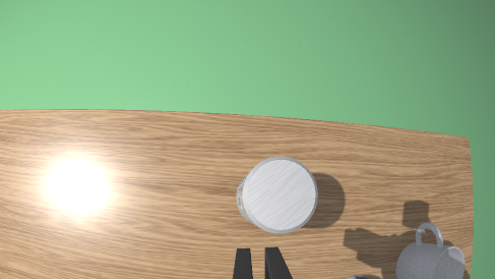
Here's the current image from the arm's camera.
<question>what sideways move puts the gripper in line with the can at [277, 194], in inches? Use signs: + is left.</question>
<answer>-1.0</answer>
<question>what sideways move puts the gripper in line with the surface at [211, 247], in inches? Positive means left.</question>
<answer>+1.8</answer>
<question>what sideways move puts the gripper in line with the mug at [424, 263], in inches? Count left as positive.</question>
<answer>-9.7</answer>
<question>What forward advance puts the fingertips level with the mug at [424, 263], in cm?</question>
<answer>14.8</answer>
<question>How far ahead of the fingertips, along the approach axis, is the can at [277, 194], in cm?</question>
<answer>11.1</answer>
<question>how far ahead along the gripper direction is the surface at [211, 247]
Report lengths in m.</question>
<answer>0.198</answer>
